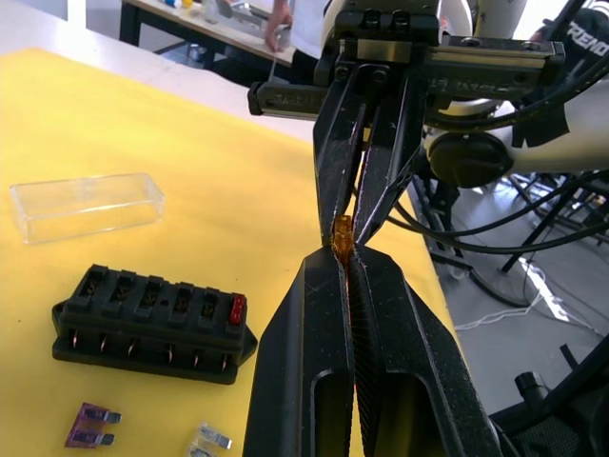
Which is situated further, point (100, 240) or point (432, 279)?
point (432, 279)

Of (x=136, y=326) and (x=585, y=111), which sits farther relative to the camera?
(x=585, y=111)

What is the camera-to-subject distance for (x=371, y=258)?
0.084m

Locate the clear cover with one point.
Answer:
(86, 204)

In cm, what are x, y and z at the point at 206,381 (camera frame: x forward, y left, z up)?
(20.4, 5.5, -8.5)

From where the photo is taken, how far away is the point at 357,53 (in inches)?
5.55

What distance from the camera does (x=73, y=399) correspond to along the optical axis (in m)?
0.178

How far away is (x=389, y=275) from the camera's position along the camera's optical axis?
76 mm

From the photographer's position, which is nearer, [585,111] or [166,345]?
[166,345]

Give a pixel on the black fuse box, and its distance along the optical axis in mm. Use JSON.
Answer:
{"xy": [151, 324], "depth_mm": 190}

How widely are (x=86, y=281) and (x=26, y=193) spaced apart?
10.9 centimetres

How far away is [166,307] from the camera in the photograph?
201 millimetres

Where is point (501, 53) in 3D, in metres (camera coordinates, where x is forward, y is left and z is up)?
(0.133, -0.070, 0.062)

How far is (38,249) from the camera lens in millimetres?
239

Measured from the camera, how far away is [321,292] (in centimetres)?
7.1

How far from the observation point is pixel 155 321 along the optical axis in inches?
7.54

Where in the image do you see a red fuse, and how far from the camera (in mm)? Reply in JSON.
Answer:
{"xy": [236, 307], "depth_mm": 209}

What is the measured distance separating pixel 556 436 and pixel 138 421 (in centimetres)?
62.2

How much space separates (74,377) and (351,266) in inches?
6.94

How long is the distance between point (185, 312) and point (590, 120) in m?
0.324
